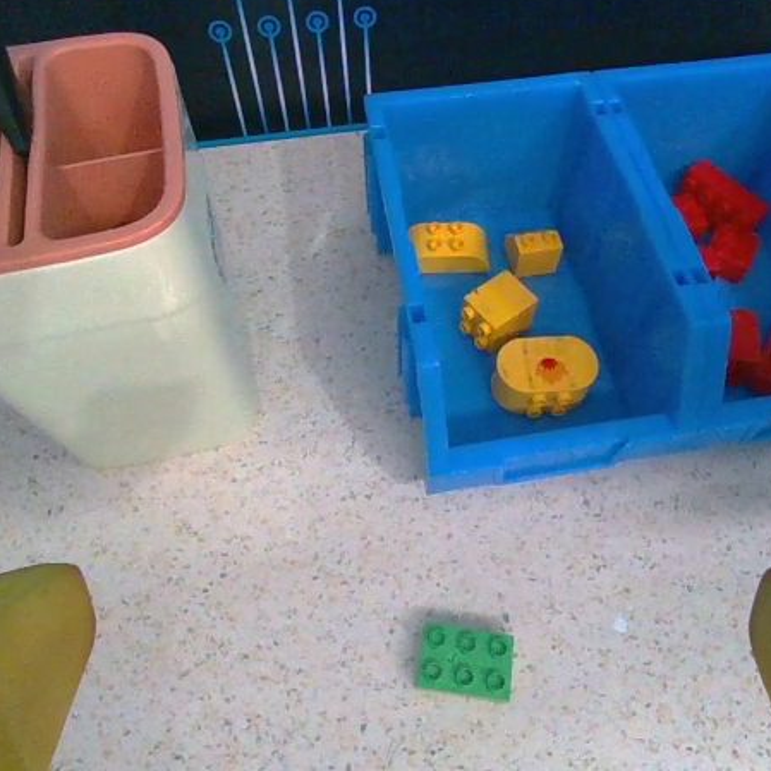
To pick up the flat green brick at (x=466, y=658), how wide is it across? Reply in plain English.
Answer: The flat green brick at (x=466, y=658): about 3.1 centimetres.
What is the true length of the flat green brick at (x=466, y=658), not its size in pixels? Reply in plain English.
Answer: My estimate is 4.6 centimetres.
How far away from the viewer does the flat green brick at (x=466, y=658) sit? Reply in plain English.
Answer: I'd say 34.5 centimetres.
